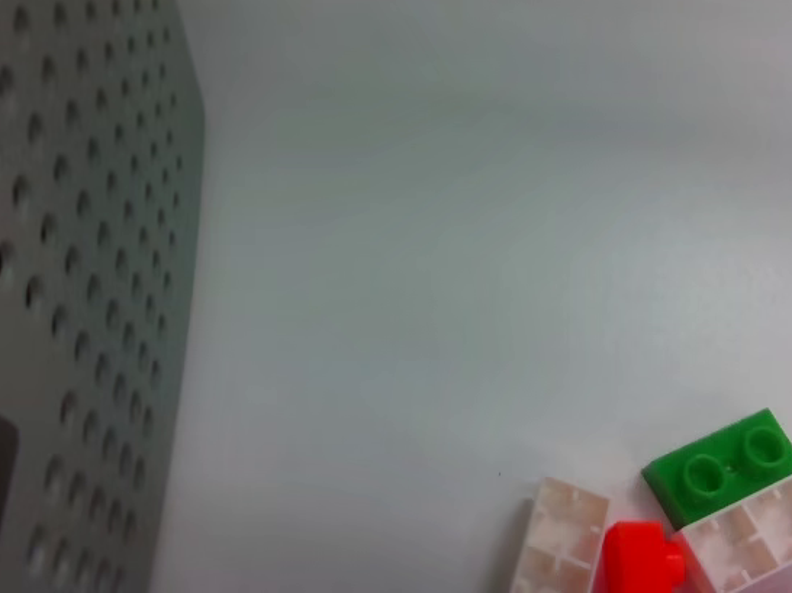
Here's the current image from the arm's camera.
[request] Work out how long the green block located at (733, 463) is. (Unit: centimetres)
[reply] 3.1cm
[request] Find the distance between the green block located at (733, 463) and the camera. (Unit: centimetres)
[reply] 19.6cm
